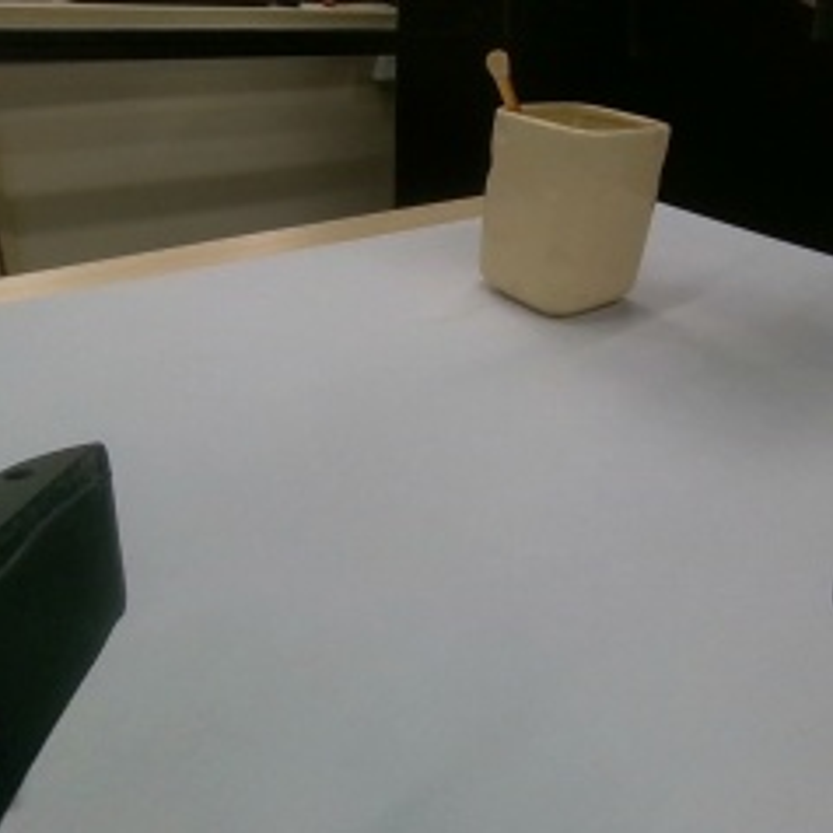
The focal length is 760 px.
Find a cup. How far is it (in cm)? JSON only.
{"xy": [572, 204], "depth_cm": 42.2}
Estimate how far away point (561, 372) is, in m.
0.404
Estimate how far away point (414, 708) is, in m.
0.217
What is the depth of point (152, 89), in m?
1.492
